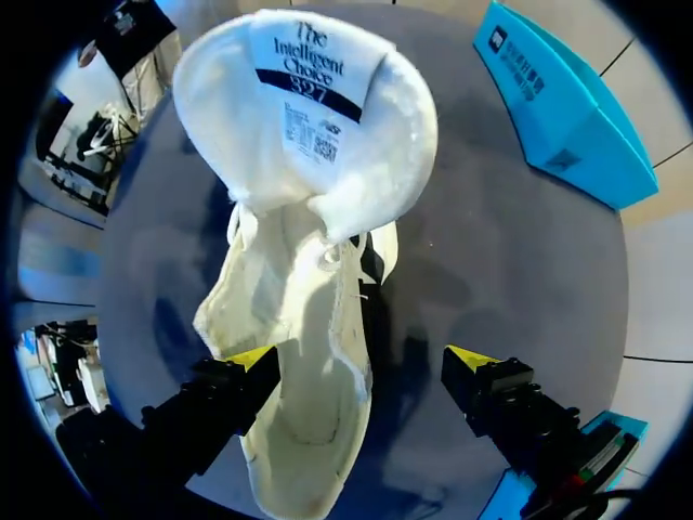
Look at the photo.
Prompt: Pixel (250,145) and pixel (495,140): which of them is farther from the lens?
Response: pixel (495,140)

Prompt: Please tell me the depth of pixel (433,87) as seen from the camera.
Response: 23.0 cm

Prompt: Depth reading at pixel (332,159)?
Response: 7.5 cm

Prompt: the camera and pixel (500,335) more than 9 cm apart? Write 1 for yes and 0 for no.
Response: 1

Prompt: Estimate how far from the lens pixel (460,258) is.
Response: 19.8 cm

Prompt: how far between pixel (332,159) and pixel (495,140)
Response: 26.2 cm

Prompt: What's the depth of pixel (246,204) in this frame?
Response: 8.6 cm

